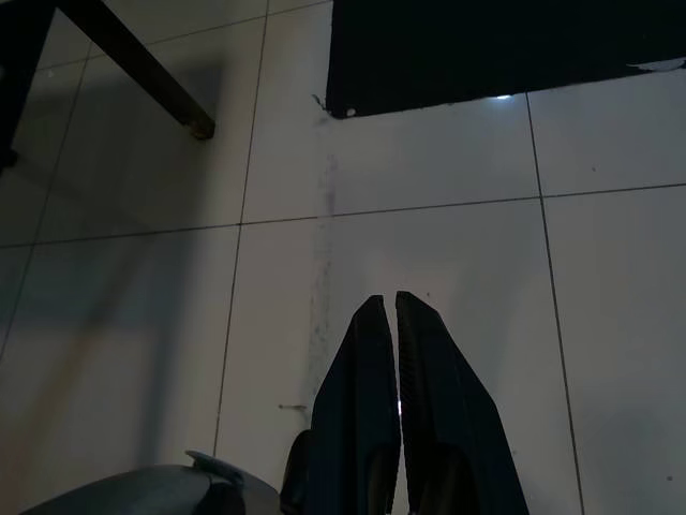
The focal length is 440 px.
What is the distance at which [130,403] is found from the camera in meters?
0.806

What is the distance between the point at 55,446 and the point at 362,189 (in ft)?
2.496

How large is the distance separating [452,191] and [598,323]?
0.303 metres

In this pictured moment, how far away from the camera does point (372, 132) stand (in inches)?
33.15

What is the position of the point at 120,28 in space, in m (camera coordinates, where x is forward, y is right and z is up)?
(0.729, -0.370, 0.375)

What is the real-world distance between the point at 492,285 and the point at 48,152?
3.636 ft

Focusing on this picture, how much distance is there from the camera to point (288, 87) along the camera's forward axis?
0.943m

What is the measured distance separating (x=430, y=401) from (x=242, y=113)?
97.2 cm

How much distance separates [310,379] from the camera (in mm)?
709

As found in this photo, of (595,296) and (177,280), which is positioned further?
(177,280)

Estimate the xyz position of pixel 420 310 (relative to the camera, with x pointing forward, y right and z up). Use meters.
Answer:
(0.097, 0.018, -0.013)

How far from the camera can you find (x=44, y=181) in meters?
1.071

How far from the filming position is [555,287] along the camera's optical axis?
658 mm

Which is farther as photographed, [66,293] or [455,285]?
[66,293]

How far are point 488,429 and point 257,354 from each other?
28.20 inches

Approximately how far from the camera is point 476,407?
0.075m

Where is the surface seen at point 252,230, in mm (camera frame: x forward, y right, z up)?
(847, -173, 43)

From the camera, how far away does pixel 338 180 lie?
0.826 meters

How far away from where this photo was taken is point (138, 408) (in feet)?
2.614

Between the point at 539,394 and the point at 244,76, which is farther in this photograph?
the point at 244,76

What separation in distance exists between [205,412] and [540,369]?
1.787 feet
